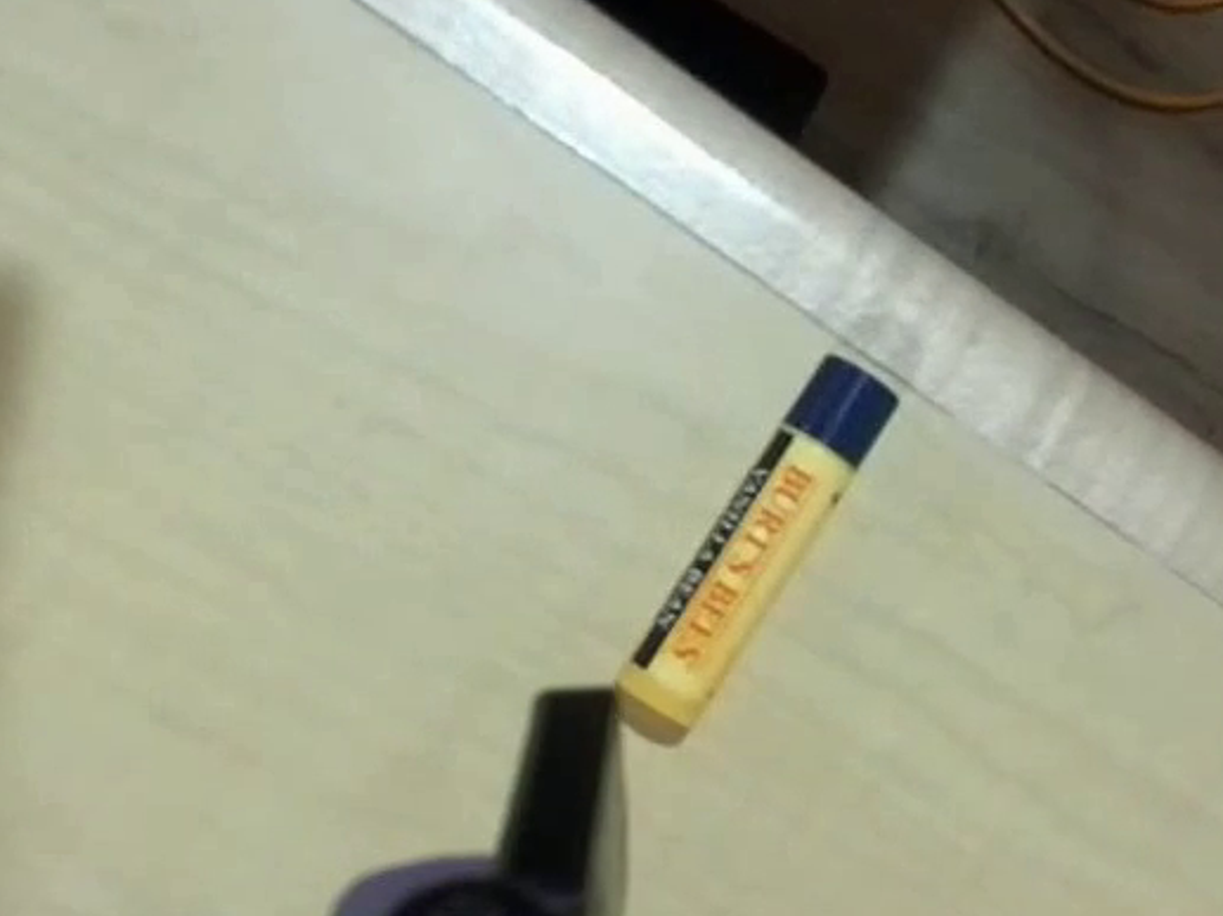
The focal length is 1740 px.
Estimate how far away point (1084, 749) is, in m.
0.322
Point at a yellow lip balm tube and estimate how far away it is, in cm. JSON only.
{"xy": [741, 573], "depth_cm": 30.6}
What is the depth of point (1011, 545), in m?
0.318
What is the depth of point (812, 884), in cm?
31.8
